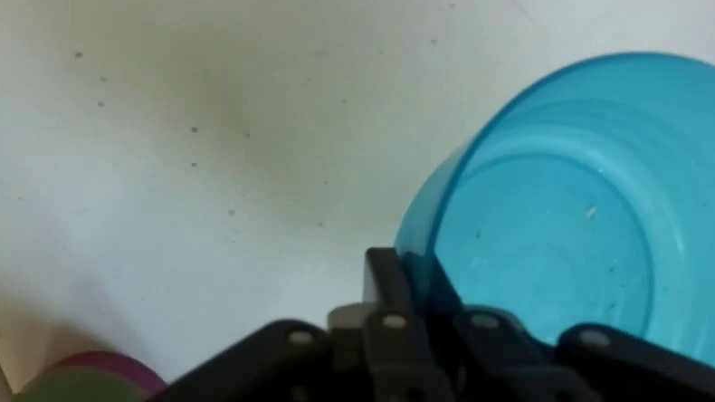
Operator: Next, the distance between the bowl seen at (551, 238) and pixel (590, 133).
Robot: 3.3 centimetres
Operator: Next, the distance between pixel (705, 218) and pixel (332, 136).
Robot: 13.3 centimetres
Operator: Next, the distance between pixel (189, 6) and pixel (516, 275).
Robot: 16.2 centimetres
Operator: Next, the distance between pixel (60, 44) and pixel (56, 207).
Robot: 6.7 centimetres
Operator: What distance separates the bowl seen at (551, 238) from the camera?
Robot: 20.8 centimetres
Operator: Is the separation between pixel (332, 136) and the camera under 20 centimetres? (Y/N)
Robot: N
